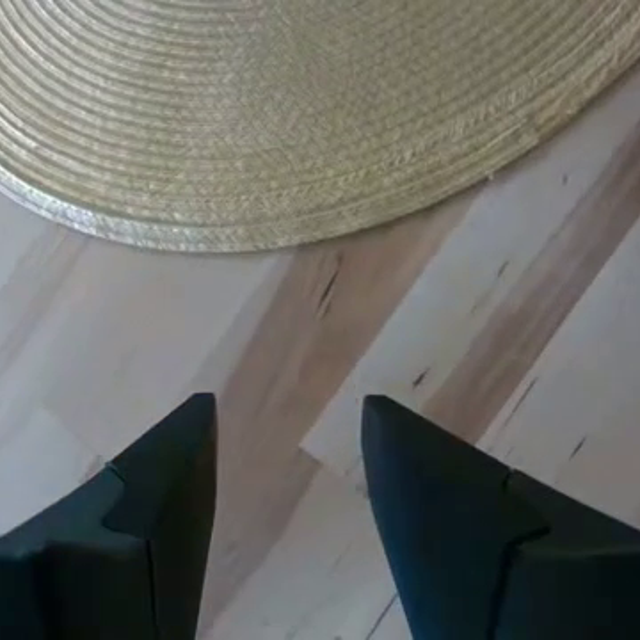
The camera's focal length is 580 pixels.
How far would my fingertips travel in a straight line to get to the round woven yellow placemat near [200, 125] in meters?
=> 0.145 metres
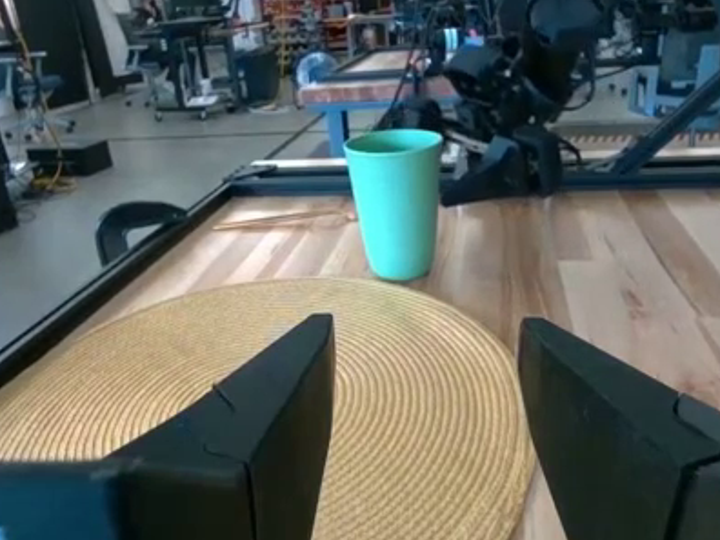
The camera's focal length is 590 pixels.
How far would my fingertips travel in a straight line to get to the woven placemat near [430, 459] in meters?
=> 0.236 metres
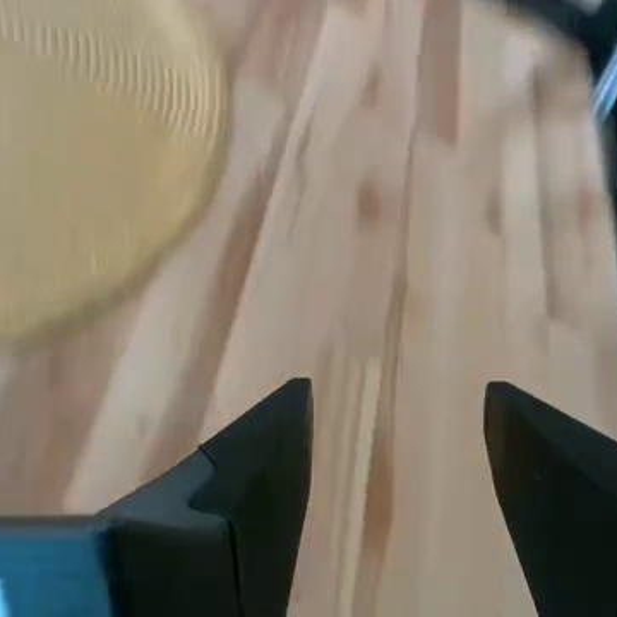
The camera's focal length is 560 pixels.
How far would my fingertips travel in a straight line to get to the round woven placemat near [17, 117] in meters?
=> 0.265 metres
